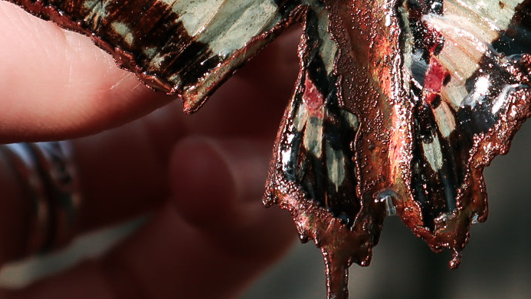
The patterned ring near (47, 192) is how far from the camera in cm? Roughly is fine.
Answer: 14 cm.
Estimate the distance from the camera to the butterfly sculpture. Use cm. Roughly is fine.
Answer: 10 cm.
